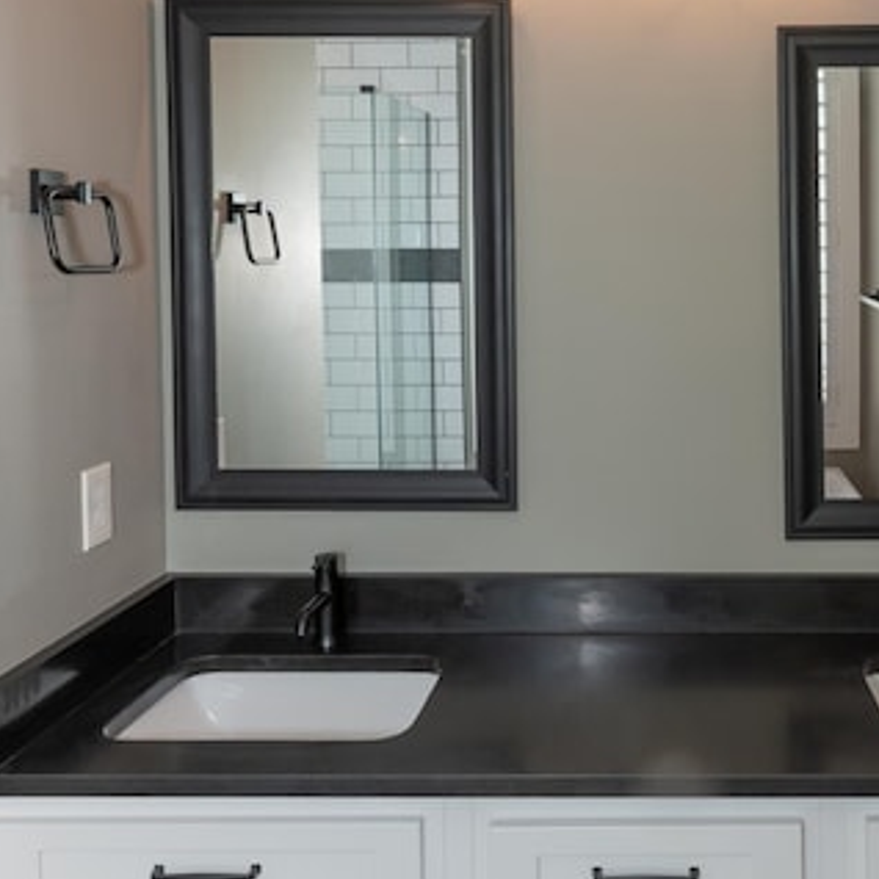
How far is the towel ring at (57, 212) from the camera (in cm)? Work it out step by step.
Edge pixels: (67, 174), (67, 278)
True size ≈ 15.4 cm
Size in the image = 278 − 174 = 104 px
Focal length ≈ 1340 px
Depth = focal length × true size ÷ size in the image = 1340 × 15.4 ÷ 104 = 198.4 cm
